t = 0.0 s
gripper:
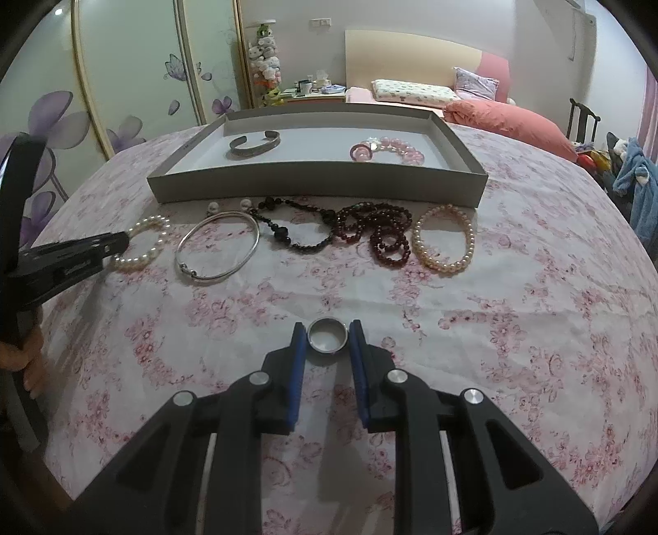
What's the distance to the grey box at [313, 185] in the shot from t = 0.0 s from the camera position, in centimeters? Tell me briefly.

The grey box at [313, 185] in the shot from t = 0.0 s sits about 20 centimetres away.

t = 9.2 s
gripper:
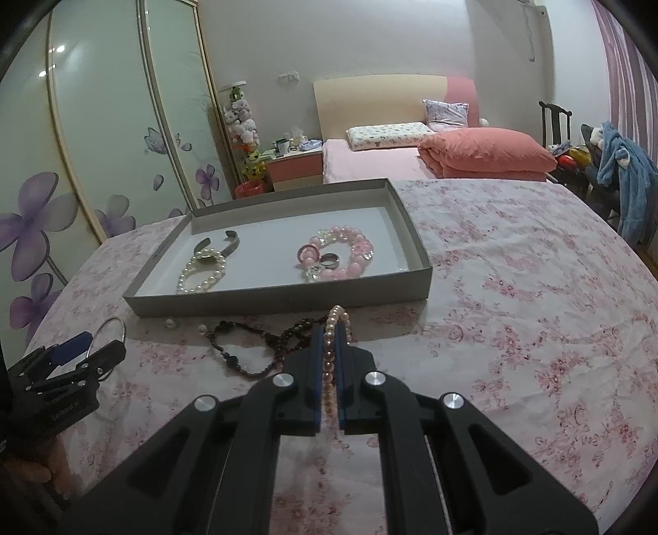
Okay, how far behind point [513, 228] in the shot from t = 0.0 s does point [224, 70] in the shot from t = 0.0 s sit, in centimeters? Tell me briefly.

Point [224, 70] in the shot from t = 0.0 s is farther by 116 centimetres.

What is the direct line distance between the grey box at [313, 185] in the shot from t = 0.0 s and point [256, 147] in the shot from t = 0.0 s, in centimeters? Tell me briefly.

Estimated: 12 centimetres.

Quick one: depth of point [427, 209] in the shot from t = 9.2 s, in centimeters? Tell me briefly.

33 centimetres.

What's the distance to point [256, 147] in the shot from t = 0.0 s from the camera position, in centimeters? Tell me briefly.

Depth: 27 centimetres.

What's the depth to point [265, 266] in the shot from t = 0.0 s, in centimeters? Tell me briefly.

Roughly 16 centimetres.

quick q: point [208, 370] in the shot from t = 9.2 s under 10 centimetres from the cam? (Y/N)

N

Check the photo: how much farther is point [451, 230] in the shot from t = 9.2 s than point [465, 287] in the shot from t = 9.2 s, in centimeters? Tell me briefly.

Around 7 centimetres, I think.

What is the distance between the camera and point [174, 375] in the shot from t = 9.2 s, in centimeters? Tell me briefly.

Somewhere near 18 centimetres.

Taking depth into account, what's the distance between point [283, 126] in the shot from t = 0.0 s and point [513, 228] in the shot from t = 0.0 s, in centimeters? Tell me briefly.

It's about 33 centimetres.

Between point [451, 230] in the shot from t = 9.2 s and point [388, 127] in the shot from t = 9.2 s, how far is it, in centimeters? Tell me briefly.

It's about 186 centimetres.

